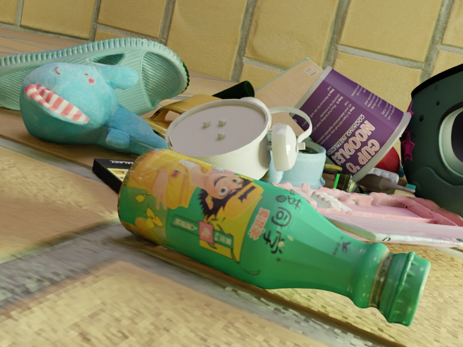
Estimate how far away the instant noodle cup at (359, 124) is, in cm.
68.3
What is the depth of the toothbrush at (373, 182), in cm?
70.0
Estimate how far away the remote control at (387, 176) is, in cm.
79.7
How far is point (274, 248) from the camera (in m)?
0.314
